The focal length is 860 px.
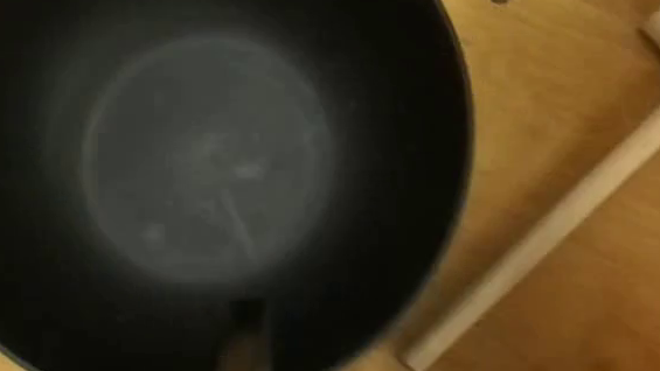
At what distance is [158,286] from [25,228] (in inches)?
2.01

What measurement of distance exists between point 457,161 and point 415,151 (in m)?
0.027

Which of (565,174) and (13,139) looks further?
(565,174)

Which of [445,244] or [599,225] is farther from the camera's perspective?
[599,225]

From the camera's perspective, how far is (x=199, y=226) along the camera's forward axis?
0.319m

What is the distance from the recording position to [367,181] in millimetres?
315

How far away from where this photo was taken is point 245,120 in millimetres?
324

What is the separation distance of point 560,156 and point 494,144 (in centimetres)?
2.6

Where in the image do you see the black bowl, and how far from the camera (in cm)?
(208, 155), 32.2 cm

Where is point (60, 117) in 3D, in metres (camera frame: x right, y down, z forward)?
(-0.097, -0.024, 0.313)

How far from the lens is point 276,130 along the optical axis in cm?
32.5

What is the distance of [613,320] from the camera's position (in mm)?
327

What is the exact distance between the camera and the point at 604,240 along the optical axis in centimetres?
33.0

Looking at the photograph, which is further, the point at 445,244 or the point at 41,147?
the point at 41,147

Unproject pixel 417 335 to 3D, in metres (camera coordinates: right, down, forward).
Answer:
(0.033, 0.057, 0.322)

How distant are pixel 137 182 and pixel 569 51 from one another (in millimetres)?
174

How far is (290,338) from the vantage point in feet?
0.920

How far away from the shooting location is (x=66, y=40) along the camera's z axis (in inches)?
12.05
